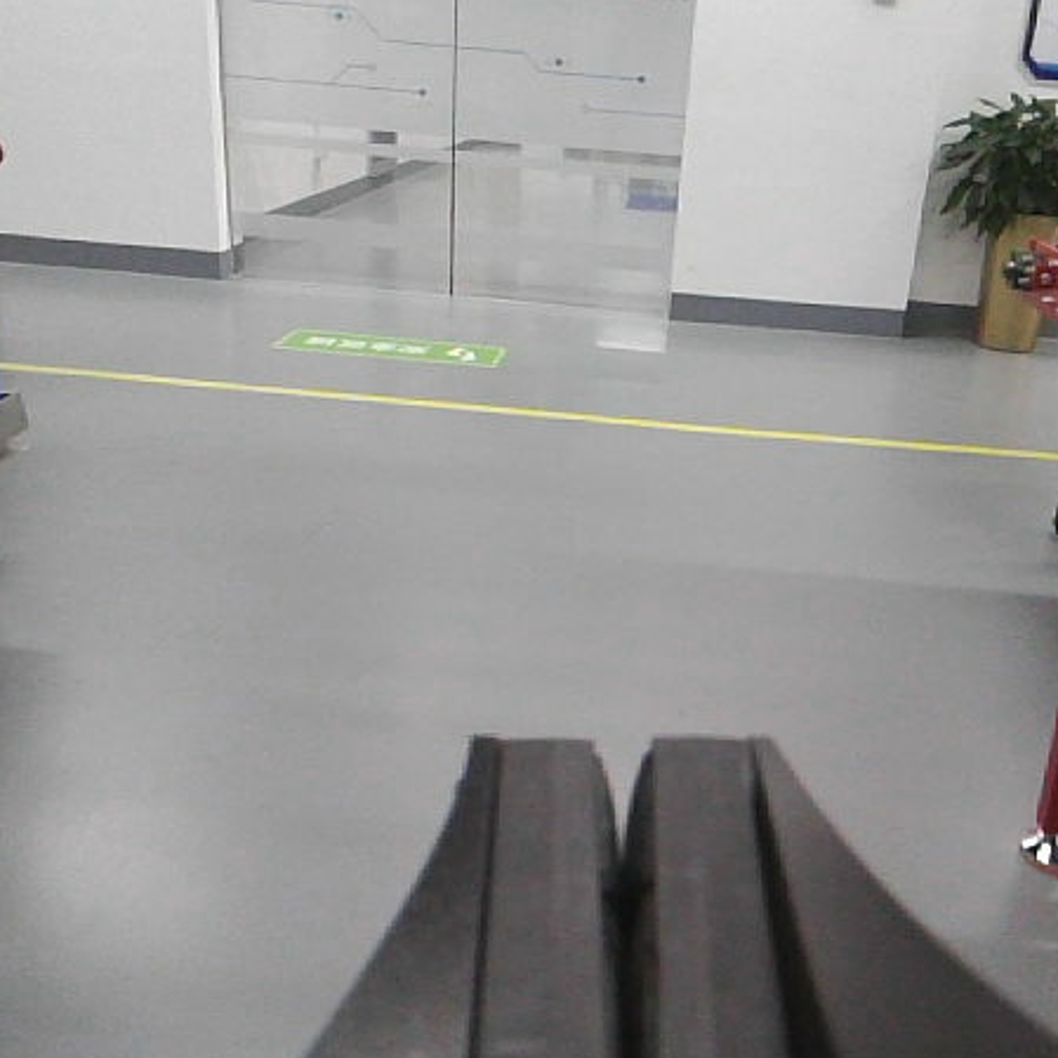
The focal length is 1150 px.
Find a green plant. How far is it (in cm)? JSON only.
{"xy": [1028, 156], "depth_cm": 423.7}
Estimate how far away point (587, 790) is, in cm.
10.3
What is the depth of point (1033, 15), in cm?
445.7
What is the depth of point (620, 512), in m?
2.691
